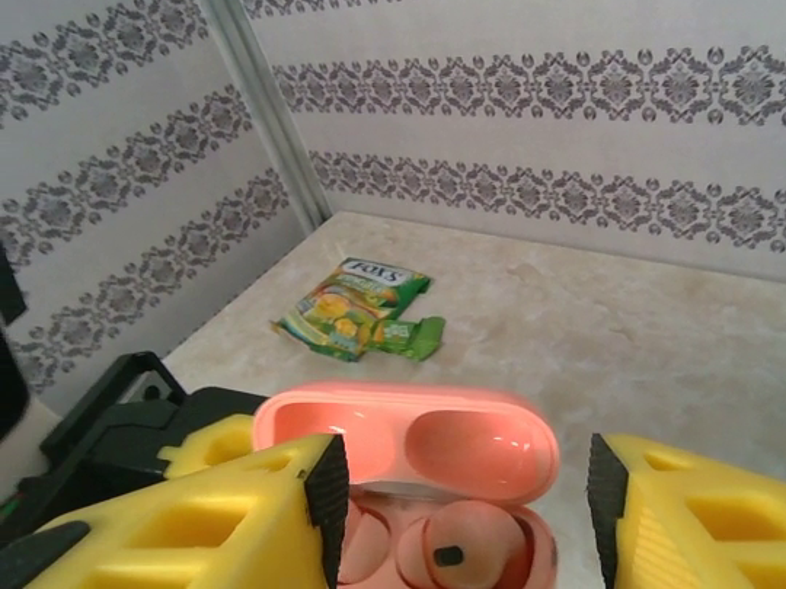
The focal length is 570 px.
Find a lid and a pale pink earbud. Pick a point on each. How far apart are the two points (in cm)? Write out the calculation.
Lid: pixel (463, 442), depth ≈ 10.8 cm
Pale pink earbud: pixel (470, 546), depth ≈ 10.1 cm
Gap in the image plane ≈ 1.6 cm
Depth gap = 10.8 - 10.1 = 0.7 cm
Total distance = √(gap in the image plane² + depth gap²) = √(1.6² + 0.7²) = 1.7 cm
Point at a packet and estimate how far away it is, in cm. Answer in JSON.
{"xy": [351, 309], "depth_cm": 65.6}
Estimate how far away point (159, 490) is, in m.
0.07
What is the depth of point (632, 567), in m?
0.07
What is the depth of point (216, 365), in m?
0.67
